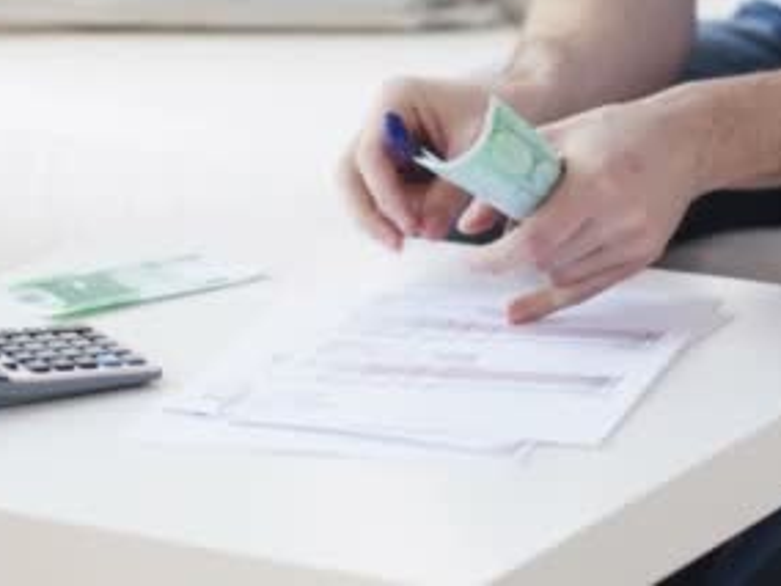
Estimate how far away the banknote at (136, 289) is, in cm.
242.0
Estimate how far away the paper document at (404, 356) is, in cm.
223.7
